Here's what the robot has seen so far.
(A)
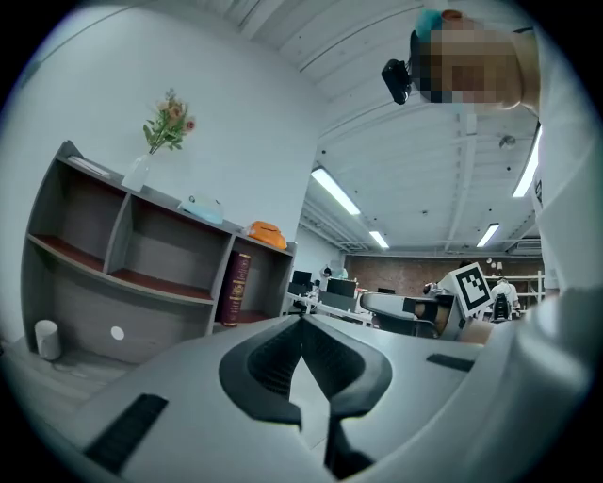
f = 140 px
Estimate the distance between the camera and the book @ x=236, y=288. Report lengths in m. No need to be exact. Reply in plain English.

The depth is 0.4 metres.

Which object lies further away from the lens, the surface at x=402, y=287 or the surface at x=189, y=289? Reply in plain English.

The surface at x=402, y=287 is the farther one.

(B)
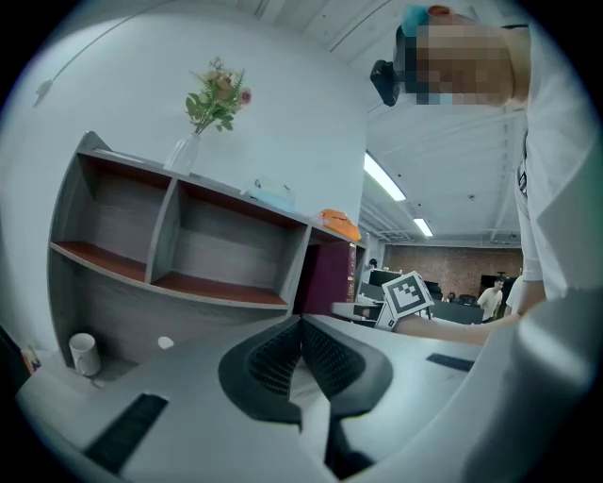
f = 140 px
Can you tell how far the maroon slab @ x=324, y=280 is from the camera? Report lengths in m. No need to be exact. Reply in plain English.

The depth is 0.4 metres.

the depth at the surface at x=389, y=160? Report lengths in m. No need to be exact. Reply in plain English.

Somewhere near 1.8 metres.

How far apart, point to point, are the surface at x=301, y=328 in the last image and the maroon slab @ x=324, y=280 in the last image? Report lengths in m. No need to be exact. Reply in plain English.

That's roughly 0.3 metres.

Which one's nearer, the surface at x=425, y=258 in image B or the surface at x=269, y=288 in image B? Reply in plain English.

The surface at x=269, y=288 in image B is in front.

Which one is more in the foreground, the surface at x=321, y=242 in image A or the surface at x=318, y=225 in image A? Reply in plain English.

Closer: the surface at x=318, y=225 in image A

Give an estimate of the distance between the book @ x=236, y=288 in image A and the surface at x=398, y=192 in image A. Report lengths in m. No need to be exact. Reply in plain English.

It's about 2.8 metres.

